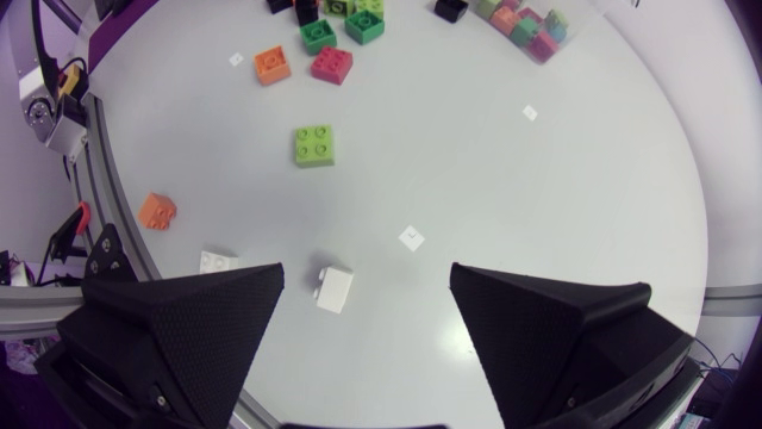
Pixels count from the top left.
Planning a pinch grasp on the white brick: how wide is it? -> 0.023 m
